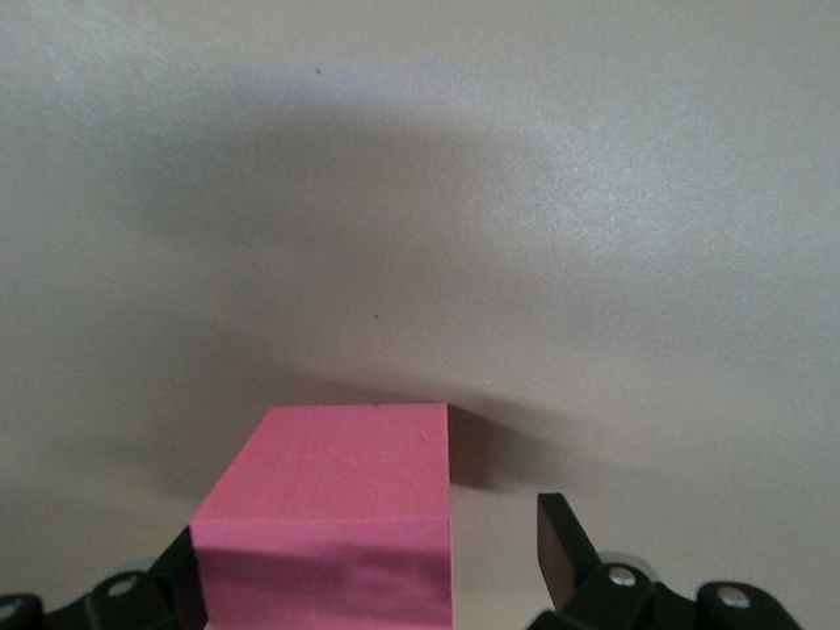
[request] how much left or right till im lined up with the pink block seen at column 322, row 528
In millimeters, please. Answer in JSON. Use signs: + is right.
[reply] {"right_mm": -12}
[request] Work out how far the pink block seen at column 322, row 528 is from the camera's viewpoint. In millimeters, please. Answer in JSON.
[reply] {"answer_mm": 113}
